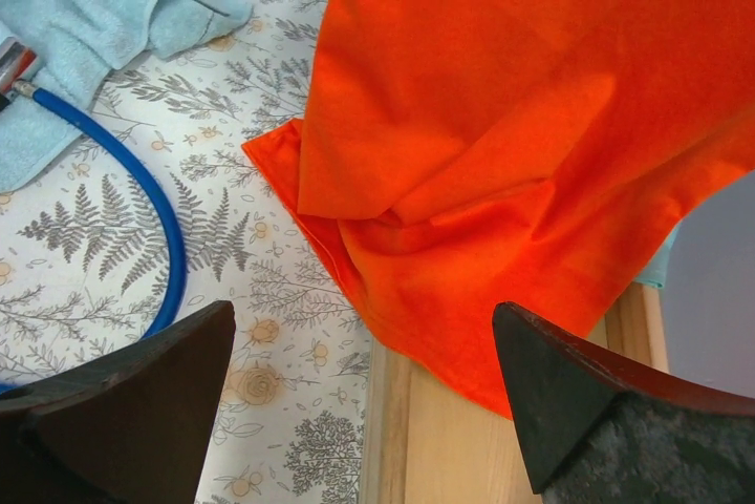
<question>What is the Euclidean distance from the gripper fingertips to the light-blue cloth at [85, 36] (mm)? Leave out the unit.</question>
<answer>335</answer>
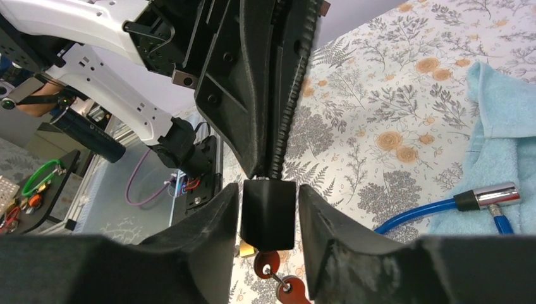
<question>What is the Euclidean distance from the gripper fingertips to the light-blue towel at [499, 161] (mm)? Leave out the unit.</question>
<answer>326</answer>
